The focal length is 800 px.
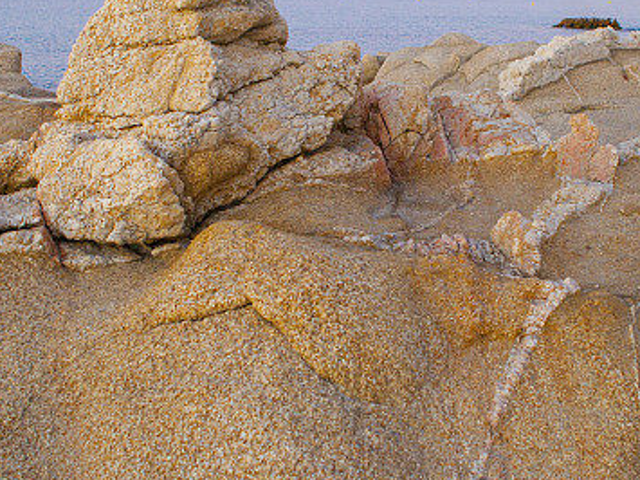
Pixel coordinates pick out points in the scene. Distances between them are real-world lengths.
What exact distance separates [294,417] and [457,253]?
2.03 meters

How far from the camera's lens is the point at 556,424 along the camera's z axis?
432 centimetres

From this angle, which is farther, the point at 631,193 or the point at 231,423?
the point at 631,193

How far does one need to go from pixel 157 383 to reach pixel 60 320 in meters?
1.10

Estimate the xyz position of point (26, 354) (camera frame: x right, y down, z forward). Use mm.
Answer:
(-1736, 668, 4901)

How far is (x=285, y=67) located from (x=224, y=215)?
1.72 meters

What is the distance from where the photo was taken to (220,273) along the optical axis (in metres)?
5.07

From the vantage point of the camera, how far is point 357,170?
7.54 metres

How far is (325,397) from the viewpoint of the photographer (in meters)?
4.24

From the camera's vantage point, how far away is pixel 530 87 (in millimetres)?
12712

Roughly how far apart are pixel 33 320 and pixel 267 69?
11.0 feet

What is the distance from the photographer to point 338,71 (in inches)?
308

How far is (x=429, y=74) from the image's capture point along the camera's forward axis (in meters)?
18.1

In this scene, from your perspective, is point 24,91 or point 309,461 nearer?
point 309,461

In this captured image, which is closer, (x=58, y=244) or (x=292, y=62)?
(x=58, y=244)

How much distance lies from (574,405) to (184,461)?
211 cm

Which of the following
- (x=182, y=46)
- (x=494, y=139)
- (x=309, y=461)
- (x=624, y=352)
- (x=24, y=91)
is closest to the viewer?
(x=309, y=461)

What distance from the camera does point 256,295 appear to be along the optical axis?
483 cm

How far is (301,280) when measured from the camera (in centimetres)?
486

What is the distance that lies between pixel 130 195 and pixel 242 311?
1733 millimetres

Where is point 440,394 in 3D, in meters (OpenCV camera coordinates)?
(0.68, 0.85, 4.46)

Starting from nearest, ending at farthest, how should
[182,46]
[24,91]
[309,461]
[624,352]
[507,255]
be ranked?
[309,461], [624,352], [507,255], [182,46], [24,91]

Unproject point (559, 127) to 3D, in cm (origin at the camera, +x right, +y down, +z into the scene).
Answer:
(351, -165, 1139)
